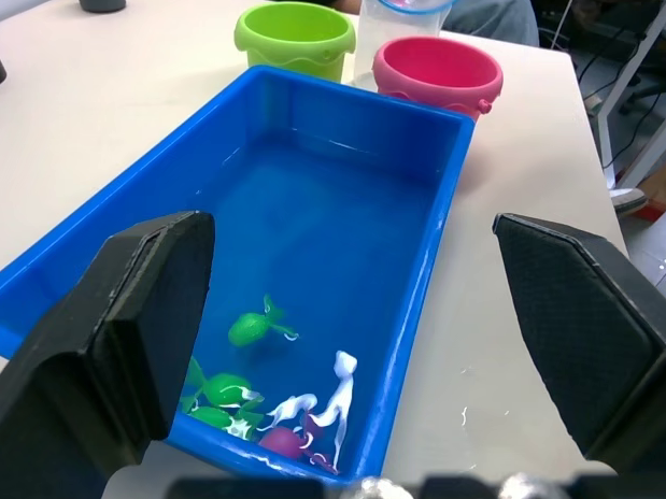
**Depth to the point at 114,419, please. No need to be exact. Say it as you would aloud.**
sixty-one millimetres

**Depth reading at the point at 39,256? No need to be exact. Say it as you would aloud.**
one hundred ninety-nine millimetres

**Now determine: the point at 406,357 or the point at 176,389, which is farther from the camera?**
the point at 406,357

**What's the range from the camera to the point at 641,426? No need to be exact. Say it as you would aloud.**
sixty-one millimetres

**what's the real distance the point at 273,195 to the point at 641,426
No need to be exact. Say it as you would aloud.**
three hundred five millimetres

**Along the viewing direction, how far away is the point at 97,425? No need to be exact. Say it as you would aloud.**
sixty millimetres

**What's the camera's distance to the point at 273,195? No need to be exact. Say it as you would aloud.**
three hundred forty-three millimetres

